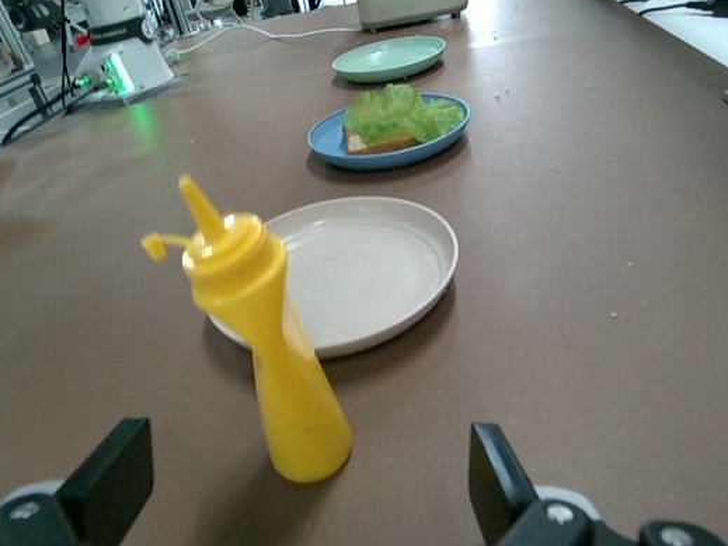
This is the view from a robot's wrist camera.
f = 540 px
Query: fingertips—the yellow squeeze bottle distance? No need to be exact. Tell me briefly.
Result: The distance separating the yellow squeeze bottle from the fingertips is 79 millimeters.
